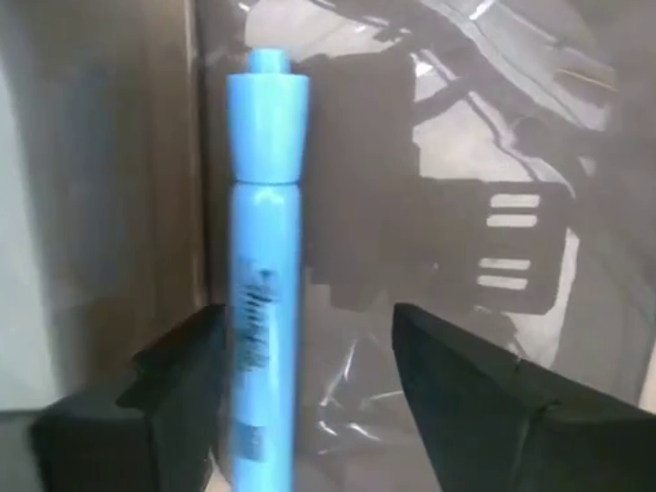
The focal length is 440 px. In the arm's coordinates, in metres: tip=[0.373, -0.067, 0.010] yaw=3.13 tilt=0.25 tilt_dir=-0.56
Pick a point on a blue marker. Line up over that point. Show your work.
Blue marker: at (267, 93)
Where the gripper would land: (321, 306)
Offset right in the picture ≈ -0.010 m
Offset up in the picture ≈ 0.054 m
Picture right, in the arm's axes = (cos(yaw), sin(yaw)) = (cos(3.13), sin(3.13)) = (-1.000, 0.012)
Picture up, in the arm's axes = (-sin(yaw), cos(yaw)) = (-0.012, -1.000)
Move = offset right * picture right + offset up * picture up = -0.010 * (-1.000, 0.012) + 0.054 * (-0.012, -1.000) = (0.009, -0.054) m
Target = tip + move = (0.373, -0.067) + (0.009, -0.054) = (0.382, -0.121) m
Distance to move = sqrt(0.009^2 + (-0.054)^2) = 0.055 m
Lined up before the move (within 0.02 m)? 0.055 >= 0.02, so no
